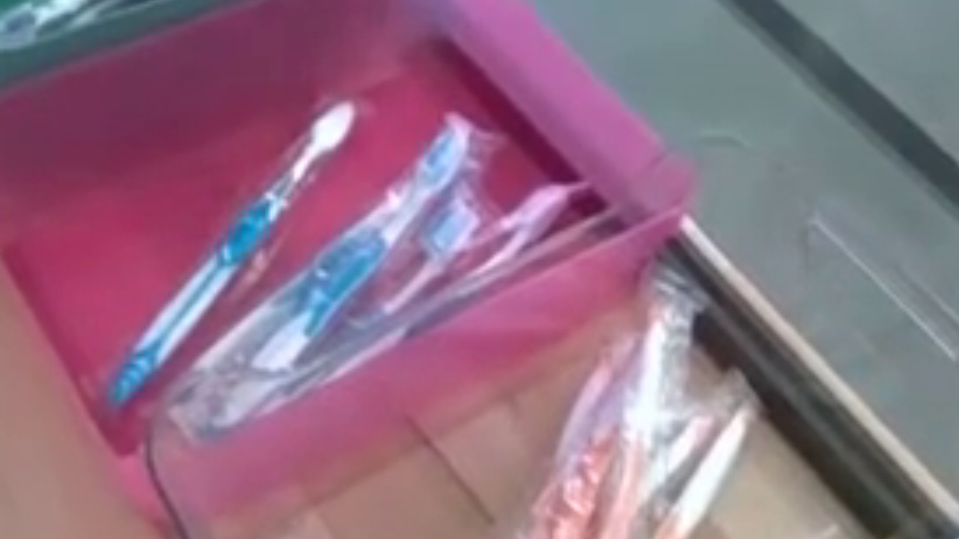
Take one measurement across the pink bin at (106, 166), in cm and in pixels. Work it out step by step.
Real size ≈ 25.5 cm
Edge pixels: (48, 340), (574, 62)
Apparent size = sqrt((574 - 48)^2 + (340 - 62)^2) = 595 px
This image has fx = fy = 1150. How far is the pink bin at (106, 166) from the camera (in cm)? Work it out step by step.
Distance = focal length * real size / apparent size = 1150 * 25.5 / 595 = 49.3 cm
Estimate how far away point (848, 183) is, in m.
1.75
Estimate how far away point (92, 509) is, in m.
0.43
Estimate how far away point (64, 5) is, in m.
0.55
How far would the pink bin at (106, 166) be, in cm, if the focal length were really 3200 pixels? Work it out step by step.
Distance = focal length * real size / apparent size = 3200 * 25.5 / 595 = 137.1 cm
